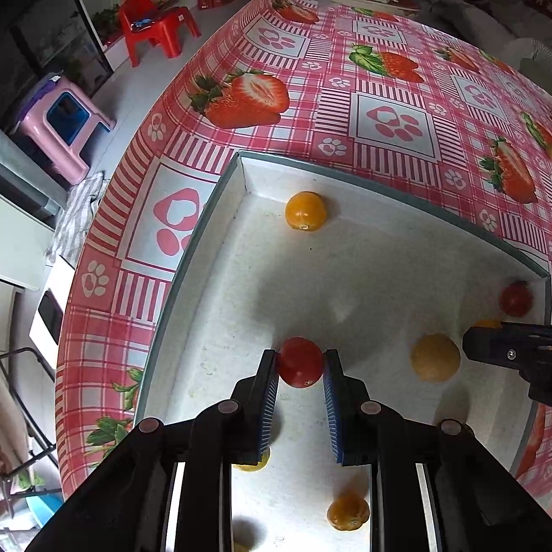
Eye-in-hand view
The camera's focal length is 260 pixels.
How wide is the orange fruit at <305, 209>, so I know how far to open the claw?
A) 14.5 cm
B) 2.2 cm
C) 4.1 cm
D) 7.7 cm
B) 2.2 cm
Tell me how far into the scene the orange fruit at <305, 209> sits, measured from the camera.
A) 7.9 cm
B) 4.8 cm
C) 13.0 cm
C) 13.0 cm
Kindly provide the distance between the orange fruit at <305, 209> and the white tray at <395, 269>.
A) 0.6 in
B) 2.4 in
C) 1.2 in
B) 2.4 in
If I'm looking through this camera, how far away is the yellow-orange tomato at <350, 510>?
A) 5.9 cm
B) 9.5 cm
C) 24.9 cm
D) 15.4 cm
B) 9.5 cm
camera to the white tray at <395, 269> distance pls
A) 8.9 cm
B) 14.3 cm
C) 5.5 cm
B) 14.3 cm
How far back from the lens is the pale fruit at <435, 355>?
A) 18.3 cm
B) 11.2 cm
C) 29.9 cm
B) 11.2 cm
